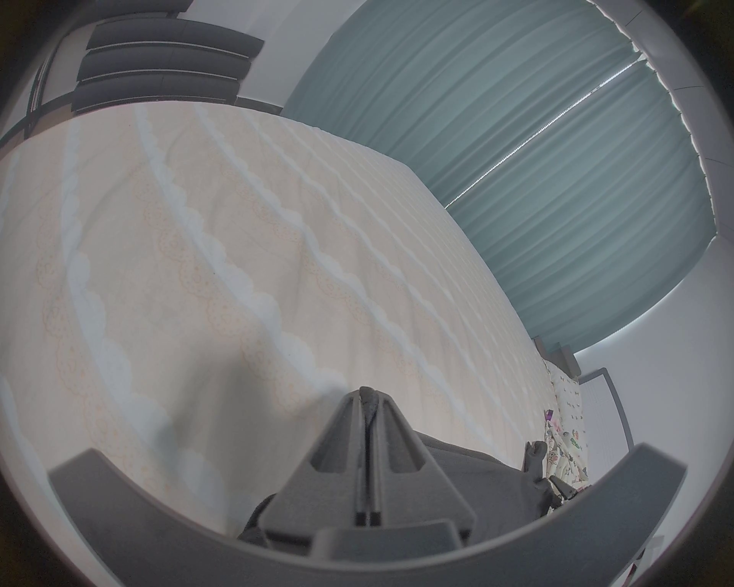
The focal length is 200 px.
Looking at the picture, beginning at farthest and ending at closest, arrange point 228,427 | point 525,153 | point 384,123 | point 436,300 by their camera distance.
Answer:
point 384,123 > point 525,153 > point 436,300 > point 228,427

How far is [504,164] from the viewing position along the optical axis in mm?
979

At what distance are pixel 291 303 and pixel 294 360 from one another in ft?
0.121

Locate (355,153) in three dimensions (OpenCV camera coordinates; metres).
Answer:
(-0.029, -0.348, 0.430)

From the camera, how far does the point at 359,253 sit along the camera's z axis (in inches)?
8.03

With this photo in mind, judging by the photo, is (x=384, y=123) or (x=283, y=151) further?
(x=384, y=123)

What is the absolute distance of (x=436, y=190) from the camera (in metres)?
1.260

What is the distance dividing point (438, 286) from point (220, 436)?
30.3 cm

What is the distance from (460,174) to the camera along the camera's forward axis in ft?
3.742

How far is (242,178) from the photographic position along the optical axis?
14.9cm

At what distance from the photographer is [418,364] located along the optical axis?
172 mm

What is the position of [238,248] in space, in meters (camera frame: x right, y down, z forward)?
(-0.085, -0.030, 0.116)

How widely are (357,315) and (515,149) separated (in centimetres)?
153.1

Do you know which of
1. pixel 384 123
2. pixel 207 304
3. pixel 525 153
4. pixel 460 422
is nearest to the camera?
pixel 207 304

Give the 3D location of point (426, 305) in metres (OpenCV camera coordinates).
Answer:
(0.074, 0.015, 0.239)

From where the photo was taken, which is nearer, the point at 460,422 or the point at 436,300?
the point at 460,422

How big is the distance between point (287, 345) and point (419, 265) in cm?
23.3

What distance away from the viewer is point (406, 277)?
0.242 metres

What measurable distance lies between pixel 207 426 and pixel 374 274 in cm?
17.7

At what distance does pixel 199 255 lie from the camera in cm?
9.5

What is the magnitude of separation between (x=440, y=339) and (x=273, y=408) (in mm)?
189

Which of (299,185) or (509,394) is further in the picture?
(509,394)

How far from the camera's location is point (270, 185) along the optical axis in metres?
0.169
